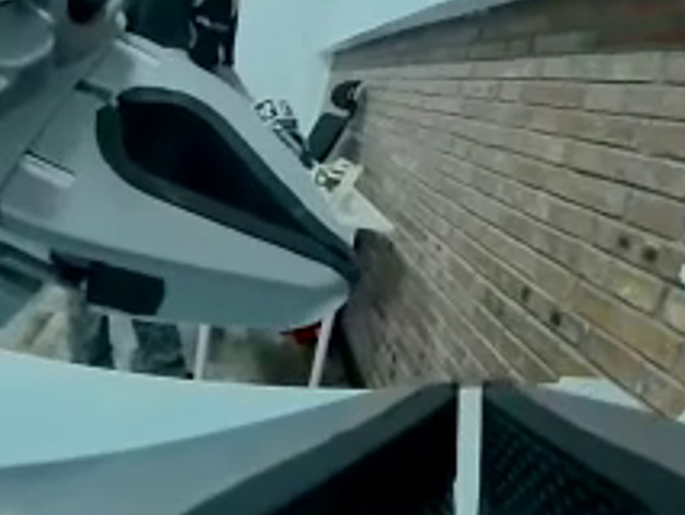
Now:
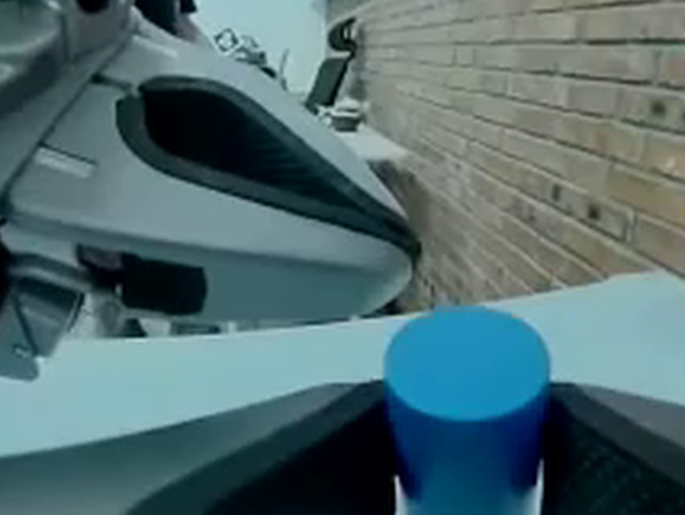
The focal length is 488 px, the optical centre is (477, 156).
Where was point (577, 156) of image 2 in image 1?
[549, 265]
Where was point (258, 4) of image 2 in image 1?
[269, 45]
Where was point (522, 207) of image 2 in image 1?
[493, 300]
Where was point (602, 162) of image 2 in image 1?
[570, 276]
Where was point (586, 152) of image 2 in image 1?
[558, 264]
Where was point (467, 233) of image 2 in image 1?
[438, 311]
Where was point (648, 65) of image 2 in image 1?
[620, 203]
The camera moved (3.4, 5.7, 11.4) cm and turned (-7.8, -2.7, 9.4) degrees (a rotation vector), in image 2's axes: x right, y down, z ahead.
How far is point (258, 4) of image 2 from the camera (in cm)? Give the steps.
Match in image 1: (269, 45)
Lens distortion: too large to triangulate
Depth by eye ≈ 348.8 cm
